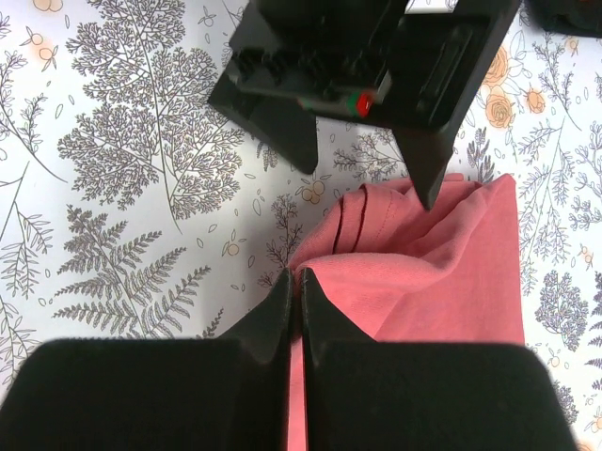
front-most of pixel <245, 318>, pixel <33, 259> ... pixel <245, 318>
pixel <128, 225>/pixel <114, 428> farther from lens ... pixel <128, 225>
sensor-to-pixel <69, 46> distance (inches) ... 8
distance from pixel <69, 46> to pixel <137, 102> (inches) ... 2
